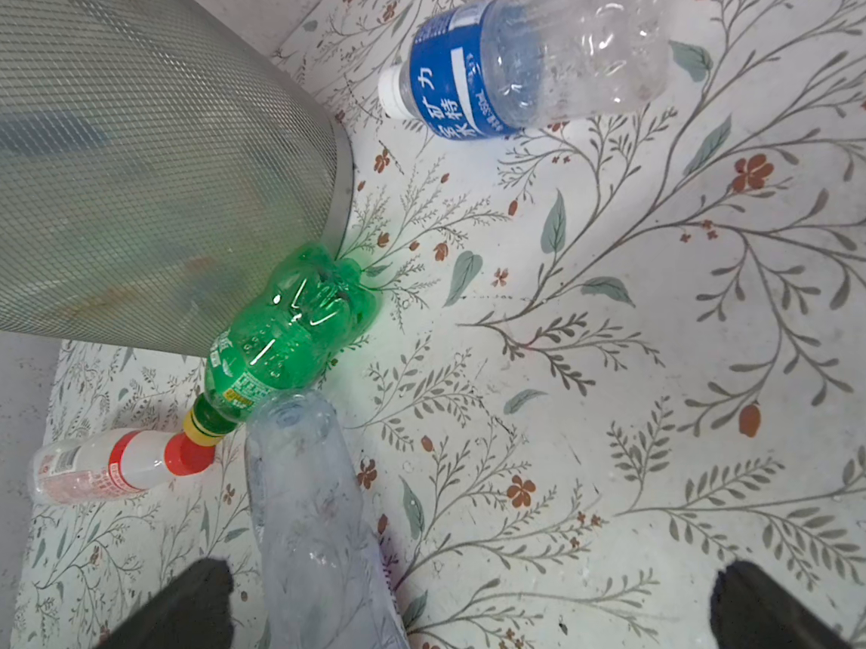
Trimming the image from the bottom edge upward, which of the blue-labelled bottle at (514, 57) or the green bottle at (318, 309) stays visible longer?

the blue-labelled bottle

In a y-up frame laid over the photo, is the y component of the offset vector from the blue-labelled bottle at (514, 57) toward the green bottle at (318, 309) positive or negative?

negative

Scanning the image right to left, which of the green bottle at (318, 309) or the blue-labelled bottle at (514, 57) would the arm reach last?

the green bottle

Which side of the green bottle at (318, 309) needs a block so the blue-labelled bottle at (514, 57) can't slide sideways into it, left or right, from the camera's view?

right

